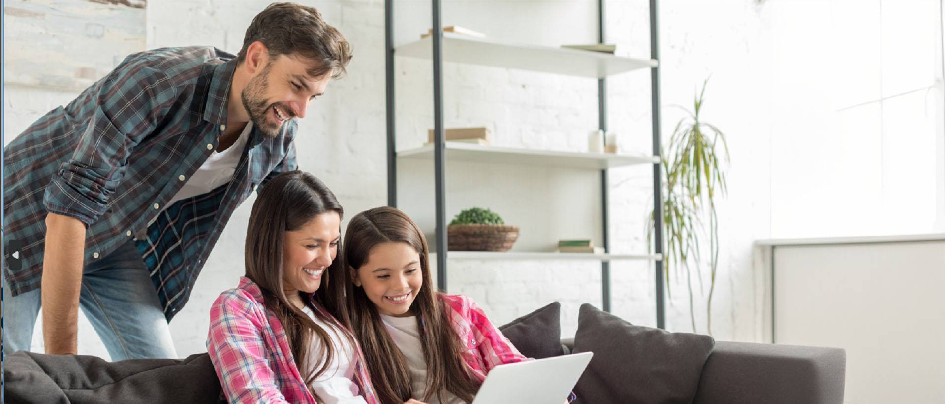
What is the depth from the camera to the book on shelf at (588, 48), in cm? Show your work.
Opposite edges: (562, 45), (616, 49)
Actual size across the line of sight ≈ 20.3 cm
Apparent size = √((616 − 562)² + (49 − 45)²) = 54 px
Focal length ≈ 840 px
Distance = focal length × actual size / apparent size = 840 × 20.3 / 54 = 315.8 cm
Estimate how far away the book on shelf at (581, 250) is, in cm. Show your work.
Opposite edges: (557, 250), (604, 250)
Actual size across the line of sight ≈ 17.7 cm
Apparent size = 604 − 557 = 47 px
Distance = focal length × actual size / apparent size = 840 × 17.7 / 47 = 316.3 cm
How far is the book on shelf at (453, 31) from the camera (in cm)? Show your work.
Opposite edges: (420, 35), (485, 34)
Actual size across the line of sight ≈ 22.2 cm
Apparent size = √((485 − 420)² + (35 − 34)²) = 65 px
Distance = focal length × actual size / apparent size = 840 × 22.2 / 65 = 286.9 cm
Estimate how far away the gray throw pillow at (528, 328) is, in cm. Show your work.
Opposite edges: (498, 328), (560, 328)
Actual size across the line of sight ≈ 16.0 cm
Apparent size = 560 − 498 = 62 px
Distance = focal length × actual size / apparent size = 840 × 16.0 / 62 = 216.8 cm
